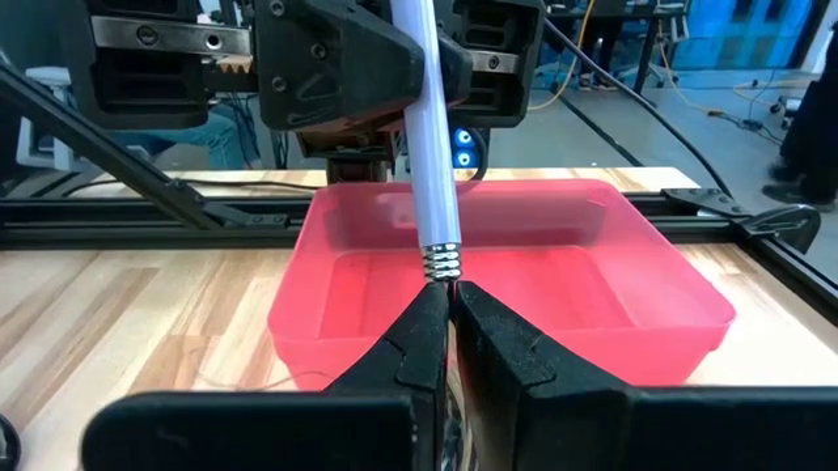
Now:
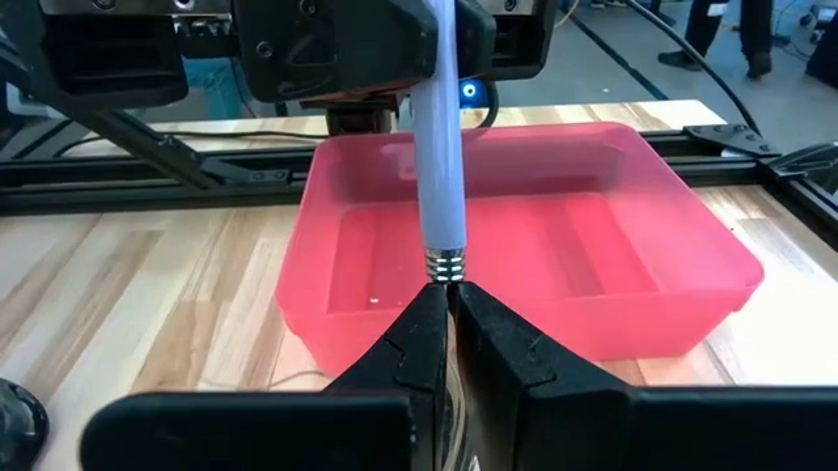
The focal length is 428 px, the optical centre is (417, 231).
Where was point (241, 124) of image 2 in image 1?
[244, 175]
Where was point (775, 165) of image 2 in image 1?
[747, 224]
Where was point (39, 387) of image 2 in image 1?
[17, 414]
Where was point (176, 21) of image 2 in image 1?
[204, 59]
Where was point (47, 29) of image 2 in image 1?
[97, 57]
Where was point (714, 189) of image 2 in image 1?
[692, 246]
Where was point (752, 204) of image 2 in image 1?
[728, 261]
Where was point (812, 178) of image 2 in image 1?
[783, 238]
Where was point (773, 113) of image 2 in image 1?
[752, 189]
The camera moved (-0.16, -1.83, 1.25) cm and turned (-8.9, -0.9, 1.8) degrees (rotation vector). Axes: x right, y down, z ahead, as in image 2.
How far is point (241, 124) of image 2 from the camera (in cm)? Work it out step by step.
Match in image 1: (244, 175)
Lens distortion: small
Corrected for the turn = (244, 175) rotated by (8.9, 0.9, -1.8) degrees = (244, 112)
Disparity in y = 112 - 124 = -12 px
Pixels from centre = 112 - 231 = -119 px
Depth = (focal length * move down - pixels from centre * move ahead) / disparity = (428 * (-1.83) - (-119) * 1.25) / (-12) = (-783.24 - (-148.75)) / (-12) = -634.49 / (-12) = 52.9 cm
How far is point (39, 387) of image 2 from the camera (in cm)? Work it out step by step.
Match in image 1: (17, 414)
Lens distortion: small
Corrected for the turn = (17, 414) rotated by (8.9, 0.9, -1.8) degrees = (54, 349)
Disparity in y = 349 - 387 = -38 px
Pixels from centre = 349 - 231 = 118 px
Depth = (focal length * move down - pixels from centre * move ahead) / disparity = (428 * (-1.83) - 118 * 1.25) / (-38) = (-783.24 - 147.5) / (-38) = -930.74 / (-38) = 24.5 cm
